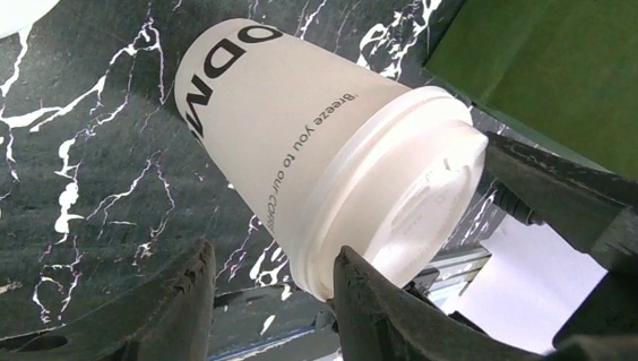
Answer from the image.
The surface at (342, 52) is at a depth of 29 centimetres.
Between the surface at (398, 183) and the surface at (342, 52), the distance is 16 centimetres.
For the surface at (35, 42) versus the surface at (558, 45), closer to the camera is the surface at (35, 42).
